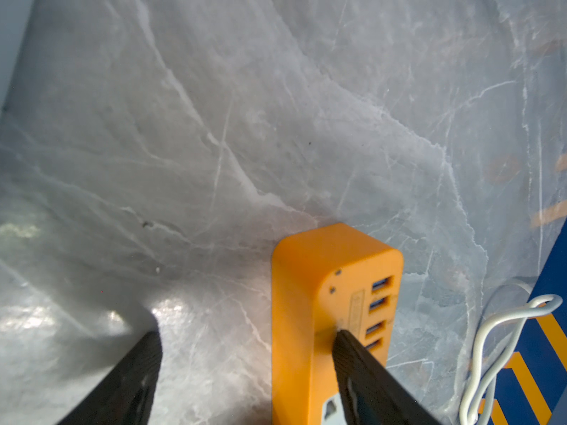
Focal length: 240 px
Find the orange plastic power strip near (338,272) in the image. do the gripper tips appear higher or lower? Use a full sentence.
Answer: In the image, the gripper tips appear lower than the orange plastic power strip near (338,272).
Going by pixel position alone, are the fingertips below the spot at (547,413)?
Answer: No.
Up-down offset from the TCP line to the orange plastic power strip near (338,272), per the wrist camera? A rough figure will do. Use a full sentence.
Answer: Looking through the wrist camera, the vertical separation between the gripper's forward line and the orange plastic power strip is 1 inch up.
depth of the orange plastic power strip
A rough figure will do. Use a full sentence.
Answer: In this image, the depth of the orange plastic power strip is roughly 3 inches.
